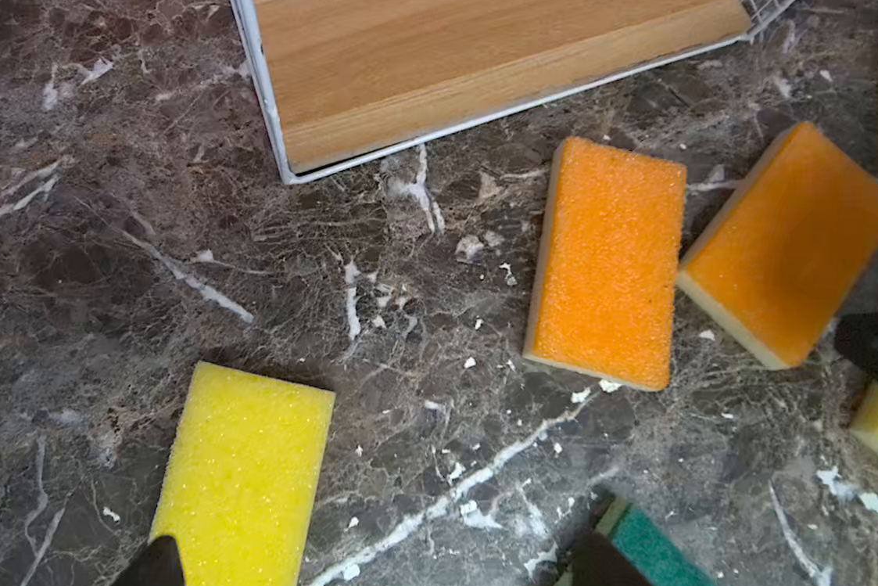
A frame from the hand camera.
Operator: Turning the camera which way, left or right, would fail to move the rectangular orange sponge @ (614, 207) toward the centre of the frame?
Robot: Left.
Operator: If this photo were rotated 180 degrees, which would then sit nearer the bottom edge, the rectangular orange sponge @ (614, 207) or the yellow rectangular foam sponge @ (249, 442)?
Robot: The rectangular orange sponge.
Operator: Cutting a strip off one side of this photo to lose the rectangular orange sponge @ (614, 207) but keep the yellow rectangular foam sponge @ (249, 442), which side should I cut, right or left?
Robot: Right.
Operator: Treating the image as a 2D array with row 0 at the bottom, is the yellow rectangular foam sponge @ (249, 442) in a higher-numbered row than the rectangular orange sponge @ (614, 207)?
Robot: No.
